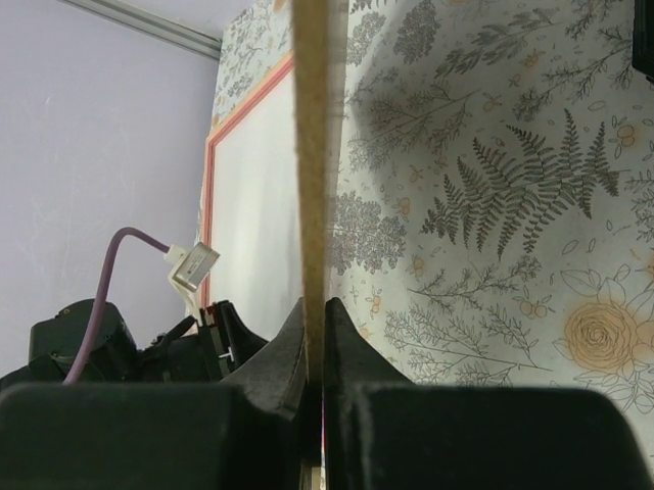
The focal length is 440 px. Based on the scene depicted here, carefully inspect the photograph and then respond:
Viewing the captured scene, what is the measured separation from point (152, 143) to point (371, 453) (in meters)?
0.921

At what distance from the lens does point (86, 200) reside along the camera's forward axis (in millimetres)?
792

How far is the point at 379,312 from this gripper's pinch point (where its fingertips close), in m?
0.277

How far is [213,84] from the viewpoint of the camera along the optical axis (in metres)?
0.930

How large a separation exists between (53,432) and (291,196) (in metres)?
0.556

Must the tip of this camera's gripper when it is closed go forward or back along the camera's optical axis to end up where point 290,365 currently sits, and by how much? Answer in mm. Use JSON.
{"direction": "back", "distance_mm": 63}

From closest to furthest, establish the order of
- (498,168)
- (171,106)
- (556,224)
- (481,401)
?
1. (481,401)
2. (556,224)
3. (498,168)
4. (171,106)

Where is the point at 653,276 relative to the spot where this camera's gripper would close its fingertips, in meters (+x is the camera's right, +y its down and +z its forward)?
(0.185, -0.003, 0.097)

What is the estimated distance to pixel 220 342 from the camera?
39.1cm

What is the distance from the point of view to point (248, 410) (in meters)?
0.036

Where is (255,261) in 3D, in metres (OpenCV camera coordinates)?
(-0.102, 0.024, 0.636)

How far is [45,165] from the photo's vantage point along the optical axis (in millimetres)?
755

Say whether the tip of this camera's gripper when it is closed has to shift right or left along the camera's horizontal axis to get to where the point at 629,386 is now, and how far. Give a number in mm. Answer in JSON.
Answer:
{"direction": "right", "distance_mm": 174}

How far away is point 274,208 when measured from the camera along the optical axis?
0.615 m

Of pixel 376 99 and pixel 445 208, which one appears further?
pixel 376 99

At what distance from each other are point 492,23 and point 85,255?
74.7 centimetres

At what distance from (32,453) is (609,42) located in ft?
1.156

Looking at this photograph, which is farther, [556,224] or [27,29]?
[27,29]

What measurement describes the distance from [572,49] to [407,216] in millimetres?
177

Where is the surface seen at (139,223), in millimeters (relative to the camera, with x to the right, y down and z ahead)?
(-362, -42, 846)

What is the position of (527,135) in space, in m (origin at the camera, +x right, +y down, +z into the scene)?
(0.144, -0.079, 0.319)

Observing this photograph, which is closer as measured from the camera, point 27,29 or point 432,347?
point 432,347

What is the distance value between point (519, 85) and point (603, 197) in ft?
0.360

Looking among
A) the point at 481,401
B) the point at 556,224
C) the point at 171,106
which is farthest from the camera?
the point at 171,106

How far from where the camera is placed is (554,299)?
0.946 ft

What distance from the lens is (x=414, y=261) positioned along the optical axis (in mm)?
391

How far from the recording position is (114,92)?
817mm
